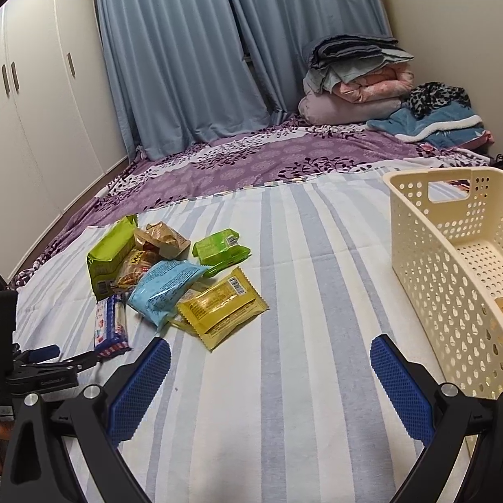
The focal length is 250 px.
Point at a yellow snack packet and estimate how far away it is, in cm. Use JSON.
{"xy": [231, 302], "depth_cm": 24.9}
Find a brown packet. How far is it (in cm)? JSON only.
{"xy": [159, 238], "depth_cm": 31.5}
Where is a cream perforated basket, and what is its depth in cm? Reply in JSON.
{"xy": [478, 249], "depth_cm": 24.6}
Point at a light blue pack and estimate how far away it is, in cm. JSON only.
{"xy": [161, 287], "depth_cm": 27.3}
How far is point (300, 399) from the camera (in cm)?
17.8
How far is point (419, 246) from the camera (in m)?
0.174
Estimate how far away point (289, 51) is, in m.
1.116
